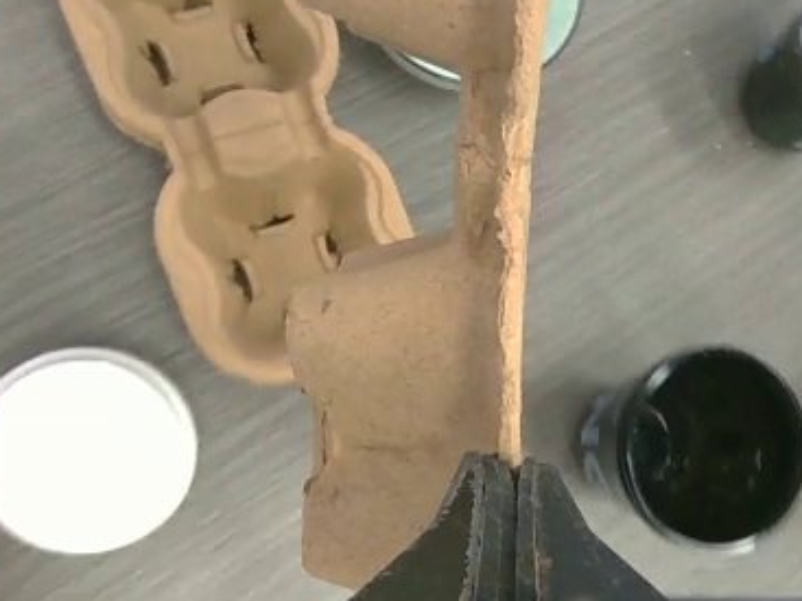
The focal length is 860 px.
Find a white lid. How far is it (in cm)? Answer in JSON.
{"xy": [79, 442], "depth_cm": 36.3}
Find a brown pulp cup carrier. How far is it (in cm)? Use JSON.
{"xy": [206, 60], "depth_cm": 40.1}
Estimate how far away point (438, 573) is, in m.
0.091
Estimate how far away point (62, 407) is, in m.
0.360
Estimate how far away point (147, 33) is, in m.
0.392
